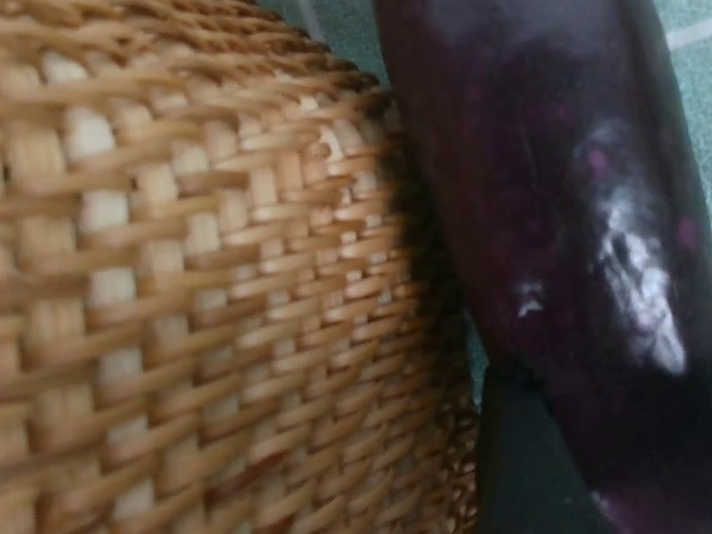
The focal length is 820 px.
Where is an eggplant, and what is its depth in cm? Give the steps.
Pixel: (555, 200)
Opposite edges: (448, 242), (698, 169)
Size in the image = sqrt((698 - 448)^2 + (242 - 169)^2) = 260 px
Real size ≈ 3.5 cm
Depth = focal length * real size / size in the image = 820 * 3.5 / 260 = 11.0 cm
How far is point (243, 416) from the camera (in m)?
0.097
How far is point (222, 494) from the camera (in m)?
0.093
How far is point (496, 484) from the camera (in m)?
0.087
